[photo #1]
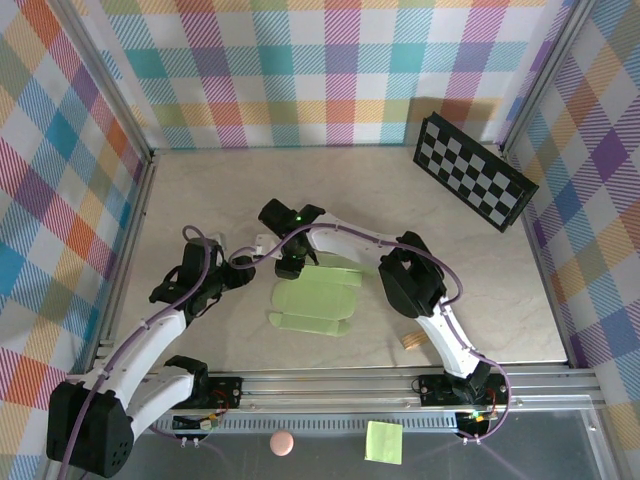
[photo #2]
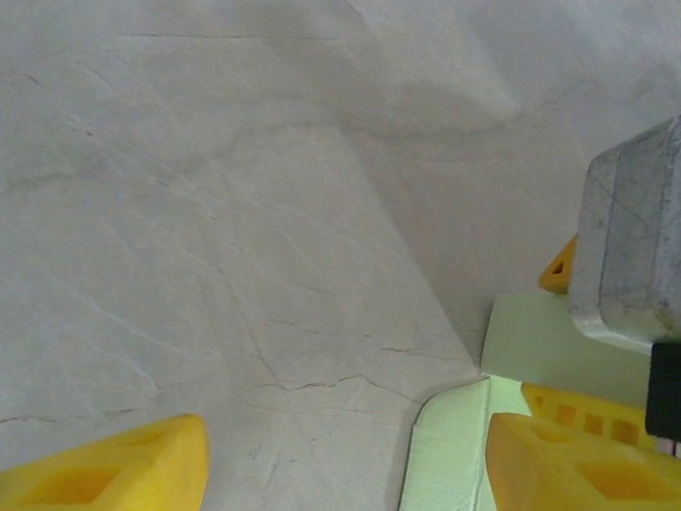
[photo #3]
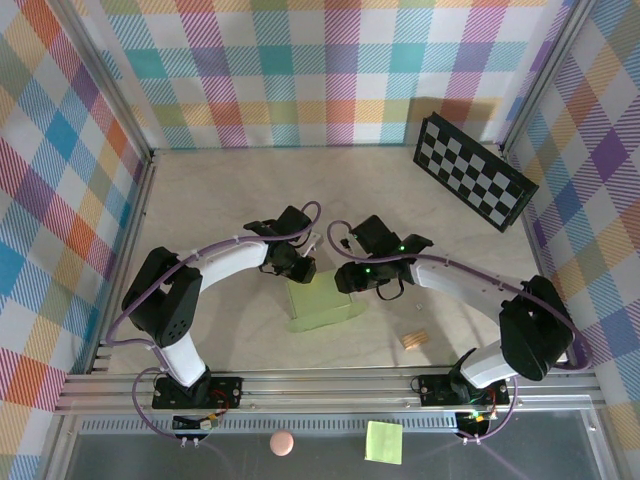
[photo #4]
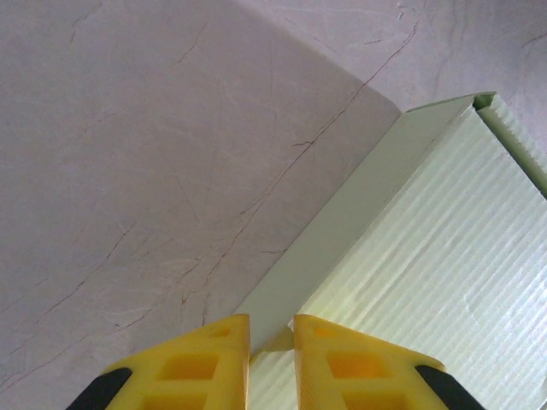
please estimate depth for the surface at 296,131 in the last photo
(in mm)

125

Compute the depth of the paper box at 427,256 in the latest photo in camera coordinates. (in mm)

99

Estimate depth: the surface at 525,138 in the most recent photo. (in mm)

99

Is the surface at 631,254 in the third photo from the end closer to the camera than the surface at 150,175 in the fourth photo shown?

yes

